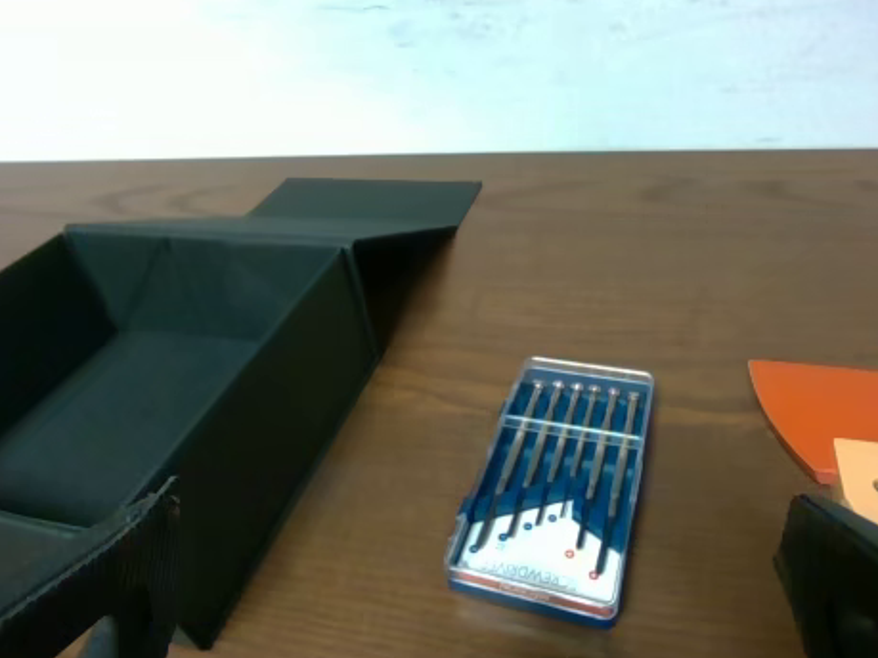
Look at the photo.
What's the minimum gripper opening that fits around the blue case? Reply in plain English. A grasp on the blue case requires a jaw opening of about 7.2 cm.
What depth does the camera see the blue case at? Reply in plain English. The distance from the camera to the blue case comes out to 29.0 cm.
